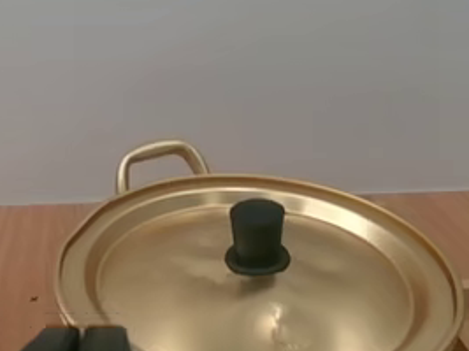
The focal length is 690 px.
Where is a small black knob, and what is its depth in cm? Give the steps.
Location: (259, 253)
Opposite edges: (257, 199), (257, 274)
Size in the image = 274 - 199 = 75 px
Physical size ~ 3.1 cm
Distance = focal length * physical size / size in the image = 690 * 3.1 / 75 = 28.5 cm
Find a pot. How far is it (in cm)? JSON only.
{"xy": [290, 315], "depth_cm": 26.2}
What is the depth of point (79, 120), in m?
0.47
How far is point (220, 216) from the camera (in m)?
0.34
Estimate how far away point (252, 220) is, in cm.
27.5
